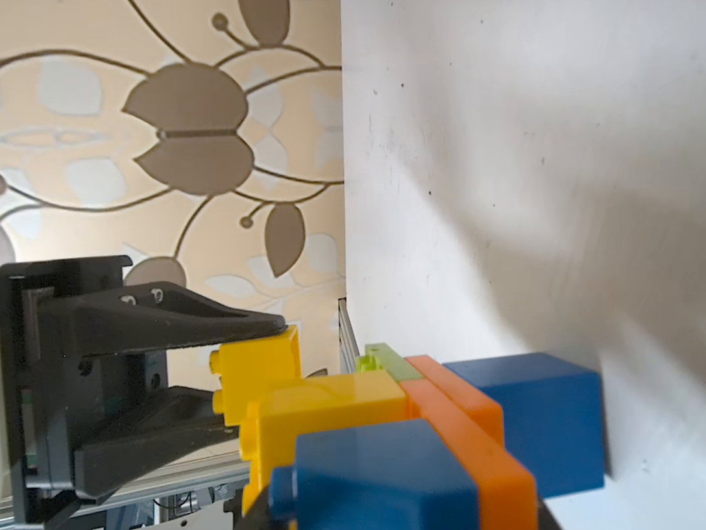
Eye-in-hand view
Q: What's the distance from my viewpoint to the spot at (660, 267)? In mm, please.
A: 95
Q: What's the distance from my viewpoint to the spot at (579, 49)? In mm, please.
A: 111
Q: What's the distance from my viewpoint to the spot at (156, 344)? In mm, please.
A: 189
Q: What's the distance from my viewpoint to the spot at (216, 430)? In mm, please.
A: 209
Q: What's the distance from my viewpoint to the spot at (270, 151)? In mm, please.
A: 590
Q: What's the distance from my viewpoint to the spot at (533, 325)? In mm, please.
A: 147
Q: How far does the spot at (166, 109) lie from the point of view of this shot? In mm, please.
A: 547
